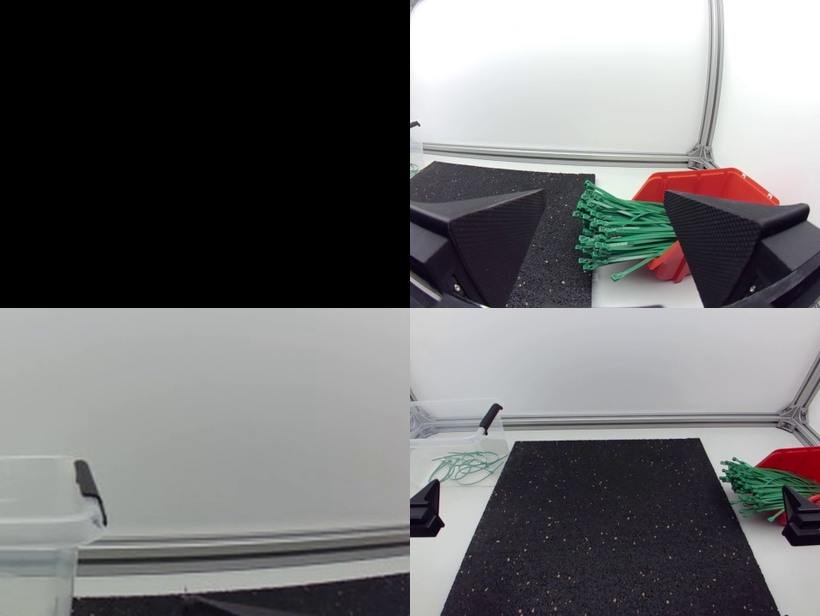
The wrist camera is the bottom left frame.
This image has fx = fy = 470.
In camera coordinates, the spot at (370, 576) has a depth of sixty-four centimetres.
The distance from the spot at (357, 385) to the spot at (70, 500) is fifty-one centimetres.
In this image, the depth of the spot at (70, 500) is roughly thirty-five centimetres.
